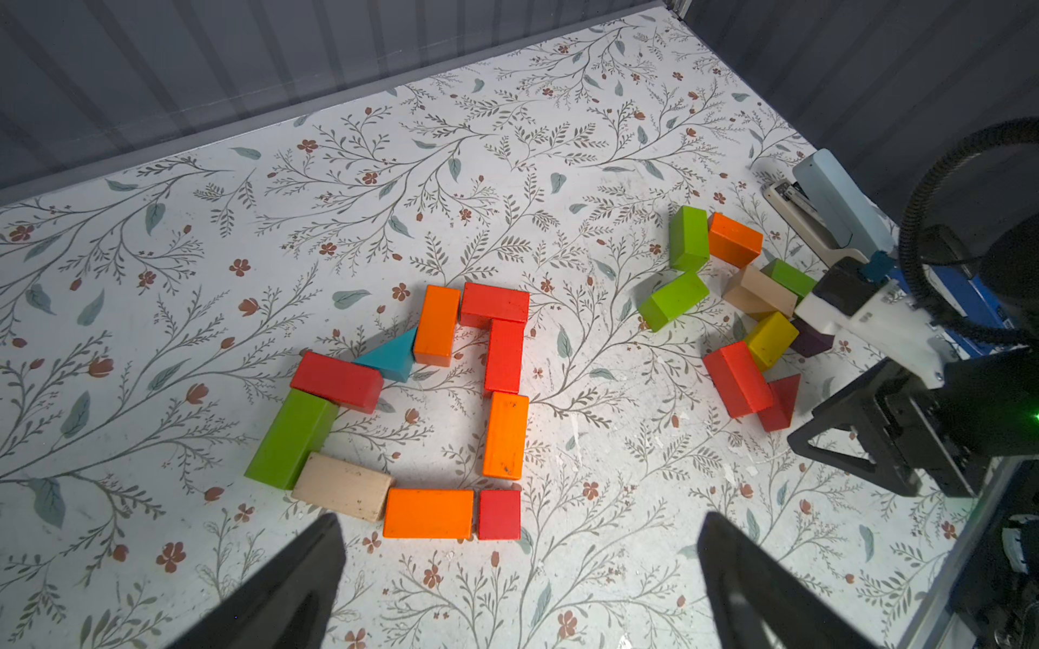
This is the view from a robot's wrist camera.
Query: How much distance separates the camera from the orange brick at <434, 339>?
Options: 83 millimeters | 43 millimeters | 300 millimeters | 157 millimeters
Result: 300 millimeters
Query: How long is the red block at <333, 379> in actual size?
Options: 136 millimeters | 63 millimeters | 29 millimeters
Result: 63 millimeters
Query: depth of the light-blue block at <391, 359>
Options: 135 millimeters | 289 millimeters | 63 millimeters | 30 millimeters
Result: 289 millimeters
